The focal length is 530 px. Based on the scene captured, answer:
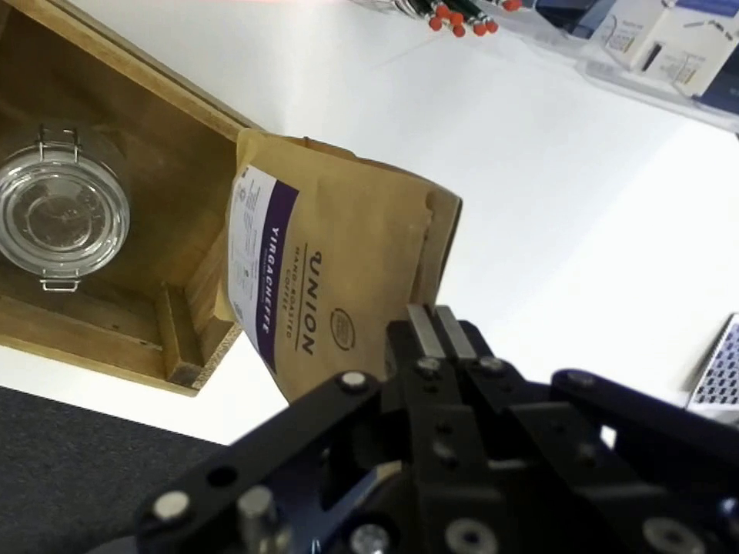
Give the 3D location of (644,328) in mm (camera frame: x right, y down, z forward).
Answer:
(471, 89, 952)

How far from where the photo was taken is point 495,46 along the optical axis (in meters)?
0.574

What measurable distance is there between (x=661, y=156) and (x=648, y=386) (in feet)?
1.623

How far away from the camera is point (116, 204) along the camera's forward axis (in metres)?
0.384

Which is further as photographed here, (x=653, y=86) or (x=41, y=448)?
(x=41, y=448)

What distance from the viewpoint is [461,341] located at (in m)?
0.146

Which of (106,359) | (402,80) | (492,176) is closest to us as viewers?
(106,359)

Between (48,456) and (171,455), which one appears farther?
(171,455)

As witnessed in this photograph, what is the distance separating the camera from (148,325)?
19.31 inches

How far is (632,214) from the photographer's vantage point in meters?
0.793

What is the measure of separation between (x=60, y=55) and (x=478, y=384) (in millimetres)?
443

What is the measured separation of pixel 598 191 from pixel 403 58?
359mm

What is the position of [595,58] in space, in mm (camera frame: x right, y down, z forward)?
(185, -181, 451)

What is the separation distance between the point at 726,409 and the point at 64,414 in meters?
1.677

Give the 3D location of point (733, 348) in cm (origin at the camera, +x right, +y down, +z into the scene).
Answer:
(68.7, 13.5, 106.1)

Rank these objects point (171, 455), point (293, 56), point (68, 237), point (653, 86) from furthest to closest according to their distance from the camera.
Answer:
point (171, 455)
point (293, 56)
point (653, 86)
point (68, 237)

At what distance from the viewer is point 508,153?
0.650 meters

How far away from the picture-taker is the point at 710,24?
42.6 cm

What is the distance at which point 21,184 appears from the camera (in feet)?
1.134

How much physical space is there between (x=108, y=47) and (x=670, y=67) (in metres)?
0.419

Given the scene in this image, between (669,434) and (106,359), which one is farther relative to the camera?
(106,359)

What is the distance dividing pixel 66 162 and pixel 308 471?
0.347 m

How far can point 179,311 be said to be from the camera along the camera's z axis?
0.504 metres
